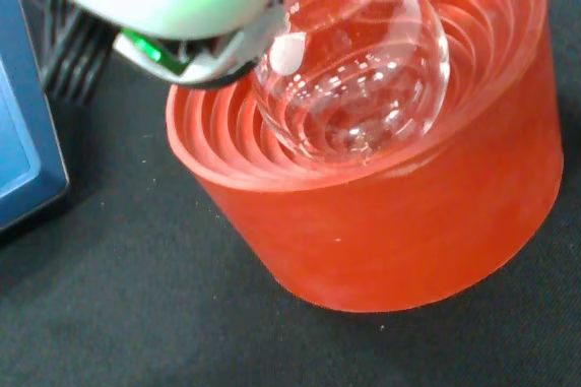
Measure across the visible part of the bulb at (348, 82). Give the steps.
Actual size ≈ 4.7 cm
Opposite edges: (252, 82), (447, 82)
Size in pixels = 447 − 252 = 195 px
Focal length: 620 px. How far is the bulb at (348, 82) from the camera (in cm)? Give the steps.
Distance from the camera = focal length × actual size / size in pixels = 620 × 4.7 / 195 = 14.9 cm
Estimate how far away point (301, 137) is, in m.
0.151
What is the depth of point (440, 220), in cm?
13.0
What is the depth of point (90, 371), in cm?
17.9
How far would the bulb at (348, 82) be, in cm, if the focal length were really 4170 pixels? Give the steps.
Distance from the camera = focal length × actual size / size in pixels = 4170 × 4.7 / 195 = 100.5 cm
